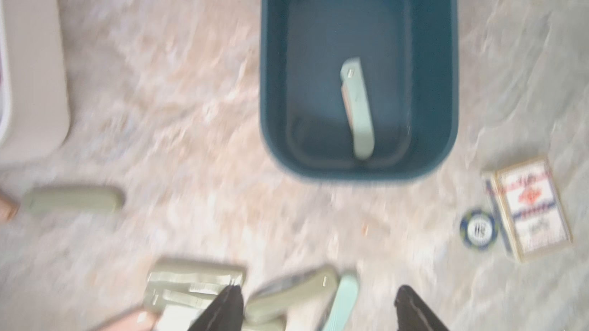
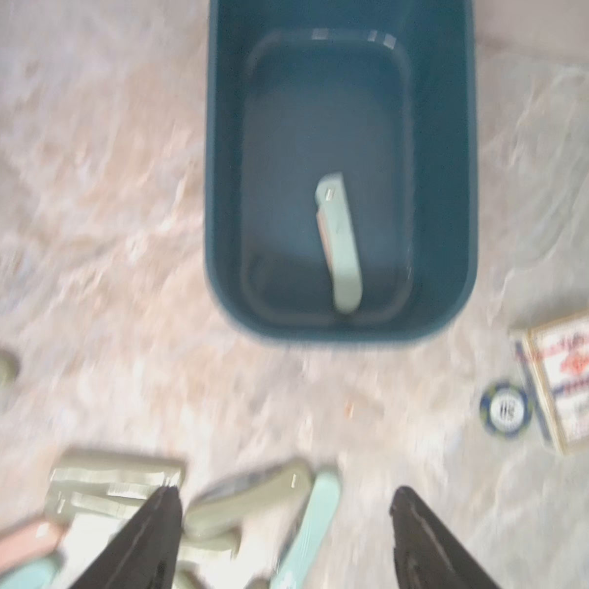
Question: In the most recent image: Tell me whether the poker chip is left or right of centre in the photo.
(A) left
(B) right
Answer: B

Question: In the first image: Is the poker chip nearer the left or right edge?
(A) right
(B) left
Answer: A

